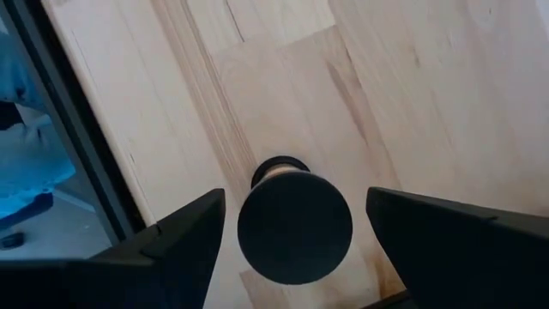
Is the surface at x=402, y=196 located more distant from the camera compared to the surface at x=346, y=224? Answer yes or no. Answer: no
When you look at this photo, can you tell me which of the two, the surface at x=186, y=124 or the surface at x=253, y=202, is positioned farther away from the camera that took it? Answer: the surface at x=186, y=124
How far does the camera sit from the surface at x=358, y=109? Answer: 20.6 cm
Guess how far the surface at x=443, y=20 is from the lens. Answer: 20.3 cm
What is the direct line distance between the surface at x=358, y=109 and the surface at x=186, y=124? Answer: 12.7 cm
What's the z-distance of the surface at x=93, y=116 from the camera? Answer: 20.7 cm
